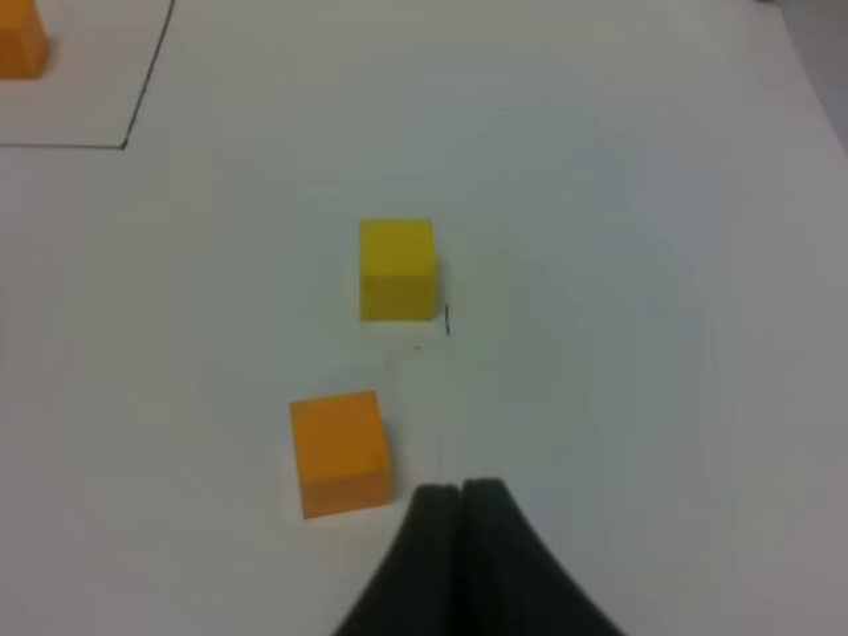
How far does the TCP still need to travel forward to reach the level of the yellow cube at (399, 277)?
11.8 in.
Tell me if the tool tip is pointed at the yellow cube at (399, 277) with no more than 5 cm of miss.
No.
